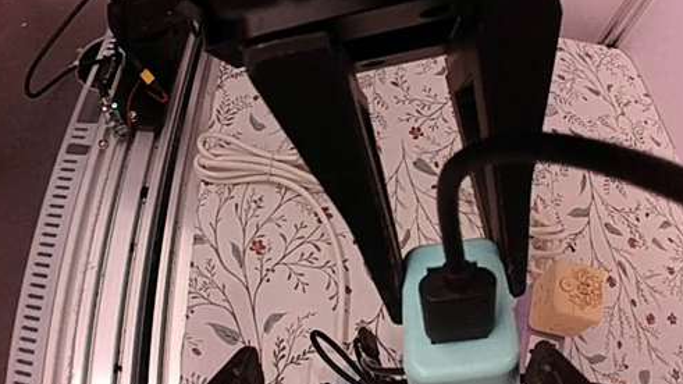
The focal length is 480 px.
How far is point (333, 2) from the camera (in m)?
0.095
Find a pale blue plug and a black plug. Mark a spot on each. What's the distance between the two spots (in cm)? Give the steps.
Pale blue plug: at (462, 383), depth ≈ 9.0 cm
Black plug: at (456, 297), depth ≈ 8.7 cm
Gap across the image ≈ 2.2 cm
Depth gap = 9.0 − 8.7 = 0.3 cm
Total distance = √(gap across the image² + depth gap²) = √(2.2² + 0.3²) = 2.2 cm
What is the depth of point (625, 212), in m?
0.583
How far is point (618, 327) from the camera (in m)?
0.475
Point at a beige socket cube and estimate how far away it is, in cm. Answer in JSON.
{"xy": [568, 297], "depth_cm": 39.0}
